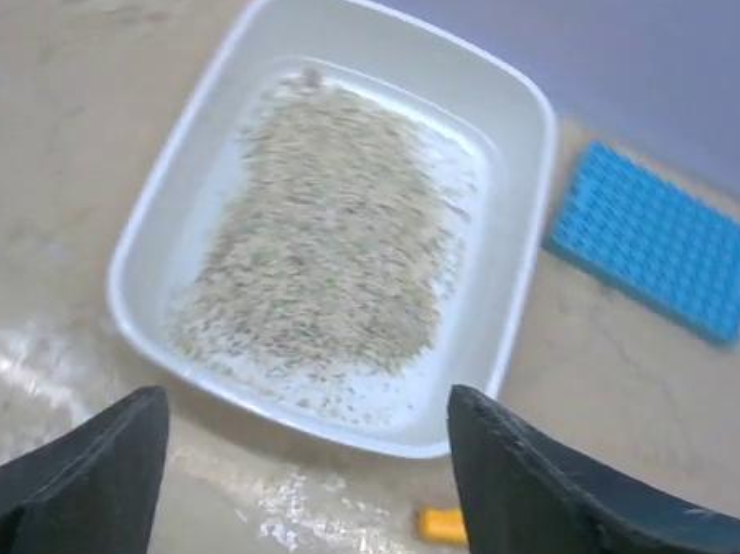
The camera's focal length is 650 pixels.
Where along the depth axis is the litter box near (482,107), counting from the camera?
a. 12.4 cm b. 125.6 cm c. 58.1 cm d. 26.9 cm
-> c
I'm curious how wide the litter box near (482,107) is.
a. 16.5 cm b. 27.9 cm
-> b
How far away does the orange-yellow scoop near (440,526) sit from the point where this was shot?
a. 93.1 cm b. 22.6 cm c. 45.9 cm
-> c
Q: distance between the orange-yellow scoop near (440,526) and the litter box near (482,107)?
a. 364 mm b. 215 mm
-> a
